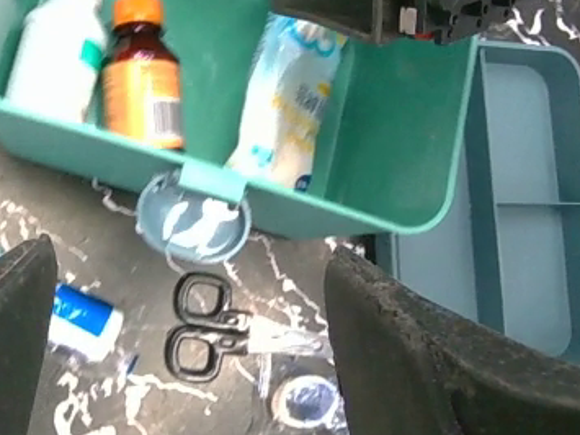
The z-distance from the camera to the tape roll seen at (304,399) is 15 in.
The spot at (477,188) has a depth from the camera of 18 in.
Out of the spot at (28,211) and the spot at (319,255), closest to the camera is the spot at (28,211).
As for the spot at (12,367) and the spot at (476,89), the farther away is the spot at (476,89).
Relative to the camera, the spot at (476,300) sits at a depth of 18 in.
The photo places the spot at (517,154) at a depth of 19 in.
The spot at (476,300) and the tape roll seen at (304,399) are 6 in apart.
